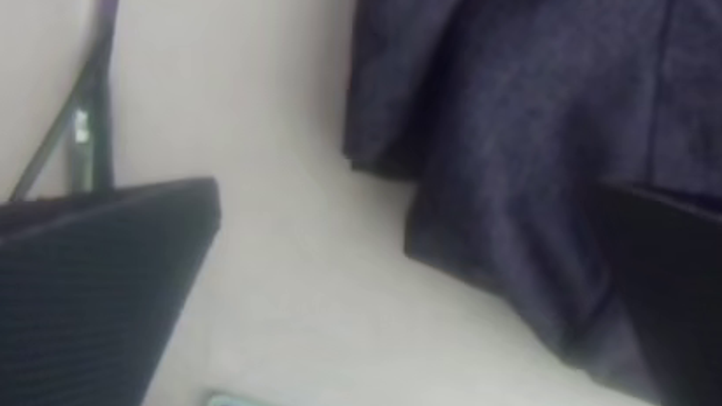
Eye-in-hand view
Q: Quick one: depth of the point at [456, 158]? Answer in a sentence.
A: The point at [456, 158] is at a depth of 0.150 meters.
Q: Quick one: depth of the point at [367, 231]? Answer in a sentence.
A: The point at [367, 231] is at a depth of 0.183 meters.
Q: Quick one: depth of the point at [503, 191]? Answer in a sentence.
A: The point at [503, 191] is at a depth of 0.149 meters.
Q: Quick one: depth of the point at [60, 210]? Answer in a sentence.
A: The point at [60, 210] is at a depth of 0.070 meters.
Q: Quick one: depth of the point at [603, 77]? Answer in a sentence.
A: The point at [603, 77] is at a depth of 0.149 meters.
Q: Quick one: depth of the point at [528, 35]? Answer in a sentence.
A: The point at [528, 35] is at a depth of 0.145 meters.
